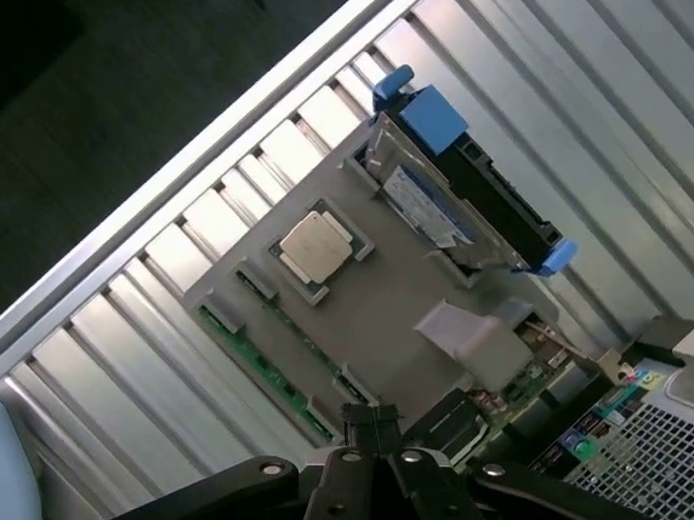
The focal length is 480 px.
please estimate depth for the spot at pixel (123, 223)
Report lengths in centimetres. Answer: About 37.0 cm.
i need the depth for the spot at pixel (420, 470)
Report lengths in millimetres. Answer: It's about 100 mm away.
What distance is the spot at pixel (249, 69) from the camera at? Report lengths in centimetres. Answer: About 122.8 cm from the camera.
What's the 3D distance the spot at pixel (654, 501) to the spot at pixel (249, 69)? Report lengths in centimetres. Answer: roughly 122.6 cm
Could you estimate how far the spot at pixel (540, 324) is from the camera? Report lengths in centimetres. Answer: Around 32.9 cm.
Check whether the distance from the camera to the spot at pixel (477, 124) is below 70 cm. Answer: Yes.
